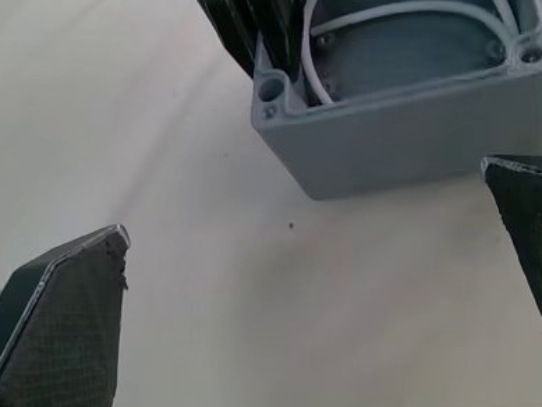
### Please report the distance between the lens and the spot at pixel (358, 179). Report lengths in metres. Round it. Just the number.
0.16

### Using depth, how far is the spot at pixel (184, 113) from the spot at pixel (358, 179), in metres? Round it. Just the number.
0.09

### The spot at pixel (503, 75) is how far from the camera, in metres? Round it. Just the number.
0.11

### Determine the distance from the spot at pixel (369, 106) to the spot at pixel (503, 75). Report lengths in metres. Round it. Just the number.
0.03

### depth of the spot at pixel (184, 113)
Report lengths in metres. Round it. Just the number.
0.22

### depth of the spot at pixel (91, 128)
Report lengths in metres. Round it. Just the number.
0.24

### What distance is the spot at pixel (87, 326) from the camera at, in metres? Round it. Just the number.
0.08

